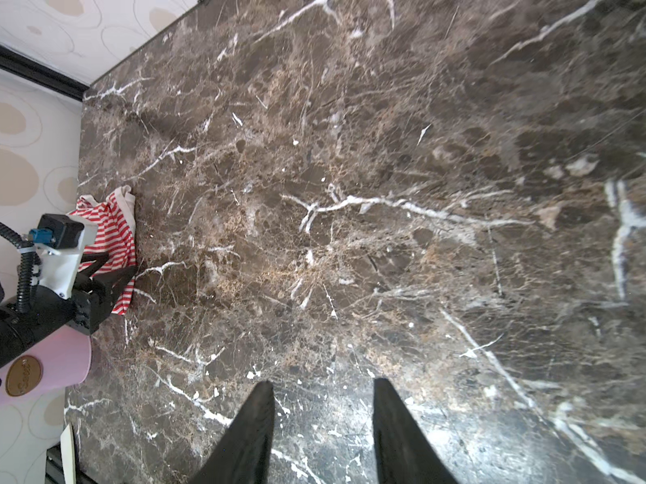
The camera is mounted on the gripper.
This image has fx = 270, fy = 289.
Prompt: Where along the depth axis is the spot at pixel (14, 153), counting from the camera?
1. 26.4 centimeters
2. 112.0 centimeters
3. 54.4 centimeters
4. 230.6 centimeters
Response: 3. 54.4 centimeters

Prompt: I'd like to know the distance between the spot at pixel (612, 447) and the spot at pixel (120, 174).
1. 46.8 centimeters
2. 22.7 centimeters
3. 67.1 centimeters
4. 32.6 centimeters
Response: 3. 67.1 centimeters

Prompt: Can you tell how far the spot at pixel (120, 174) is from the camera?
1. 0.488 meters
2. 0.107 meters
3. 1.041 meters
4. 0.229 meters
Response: 1. 0.488 meters

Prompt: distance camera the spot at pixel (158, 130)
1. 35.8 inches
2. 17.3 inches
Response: 2. 17.3 inches

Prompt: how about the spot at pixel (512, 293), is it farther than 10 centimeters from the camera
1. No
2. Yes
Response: 2. Yes

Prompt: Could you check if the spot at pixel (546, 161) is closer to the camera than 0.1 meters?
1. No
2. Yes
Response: 1. No

